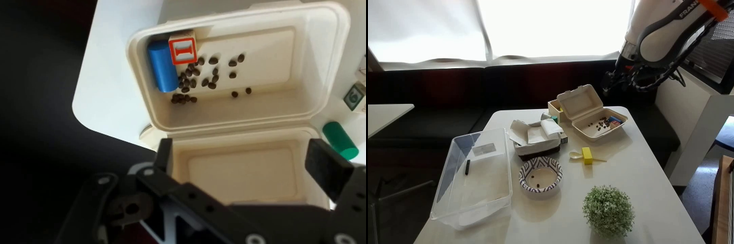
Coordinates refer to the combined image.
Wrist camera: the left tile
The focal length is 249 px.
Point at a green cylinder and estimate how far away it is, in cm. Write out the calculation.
Pixel: (339, 139)
Edges: (327, 123), (353, 159)
Span in the image = sqrt((353 - 327)^2 + (159 - 123)^2) = 44 px
Physical span ≈ 6.6 cm
Distance from the camera = focal length * physical span / span in the image = 249 * 6.6 / 44 = 37.3 cm
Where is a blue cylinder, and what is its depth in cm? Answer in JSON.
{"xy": [163, 67], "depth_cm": 30.7}
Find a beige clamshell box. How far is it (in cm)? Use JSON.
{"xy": [265, 115], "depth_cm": 34.8}
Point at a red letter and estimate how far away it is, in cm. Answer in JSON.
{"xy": [183, 47], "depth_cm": 28.7}
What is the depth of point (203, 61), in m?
0.326
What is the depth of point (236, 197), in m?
0.385
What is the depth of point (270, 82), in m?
0.352
